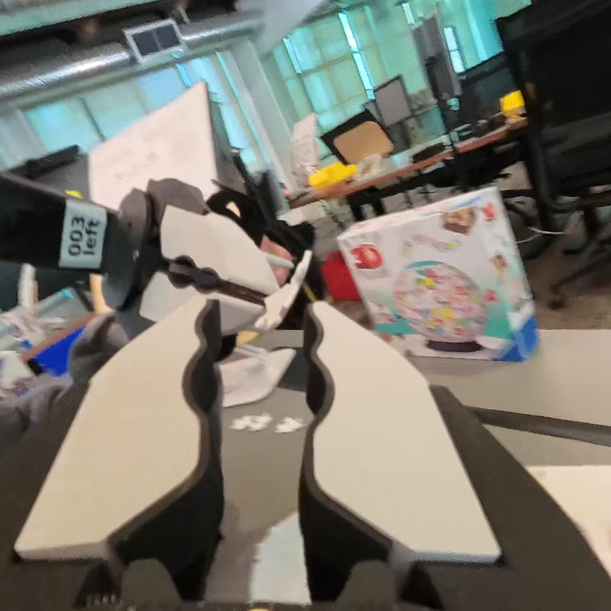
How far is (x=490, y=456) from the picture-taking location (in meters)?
0.079

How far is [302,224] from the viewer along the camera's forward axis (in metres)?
3.152

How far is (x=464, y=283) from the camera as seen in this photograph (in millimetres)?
515

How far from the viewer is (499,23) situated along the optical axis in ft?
4.711

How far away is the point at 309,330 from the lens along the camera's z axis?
0.121 metres

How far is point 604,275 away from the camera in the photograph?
1967 mm

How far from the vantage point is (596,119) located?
1.497 metres

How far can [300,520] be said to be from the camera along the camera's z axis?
0.251 feet
